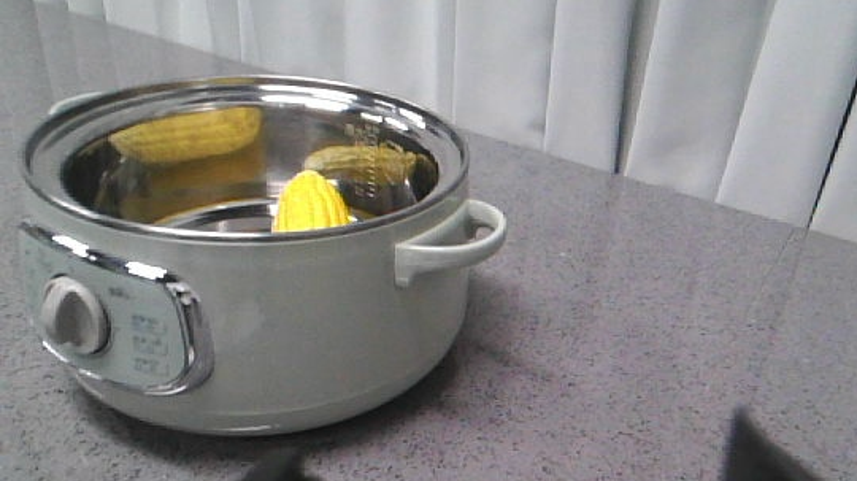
The width of the knob at (72, 315) is 3.2 centimetres.
The vector from the knob at (72, 315) to the pot at (202, 319) has a length of 6.2 centimetres.
